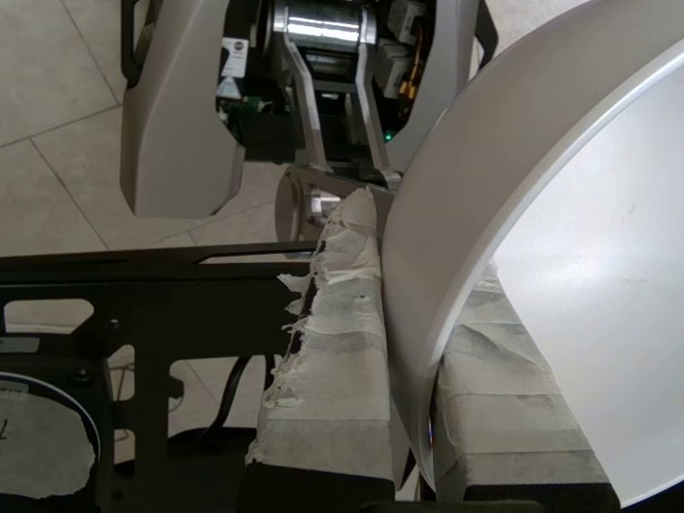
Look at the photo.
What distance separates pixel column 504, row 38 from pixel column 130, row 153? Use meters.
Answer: ~0.783 m
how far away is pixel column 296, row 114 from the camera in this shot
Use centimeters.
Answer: ~86.8 cm
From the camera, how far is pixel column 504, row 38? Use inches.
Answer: ~47.4 in
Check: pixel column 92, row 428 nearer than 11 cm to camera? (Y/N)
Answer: N
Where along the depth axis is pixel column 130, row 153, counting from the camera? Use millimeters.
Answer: ~921 mm
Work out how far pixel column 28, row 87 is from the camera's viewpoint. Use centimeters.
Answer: ~103.9 cm
